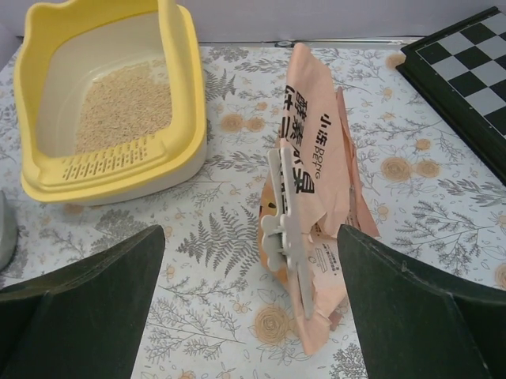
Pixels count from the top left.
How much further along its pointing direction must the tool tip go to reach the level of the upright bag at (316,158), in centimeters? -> 14.3 centimeters.
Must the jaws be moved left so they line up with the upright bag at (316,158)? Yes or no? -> No.
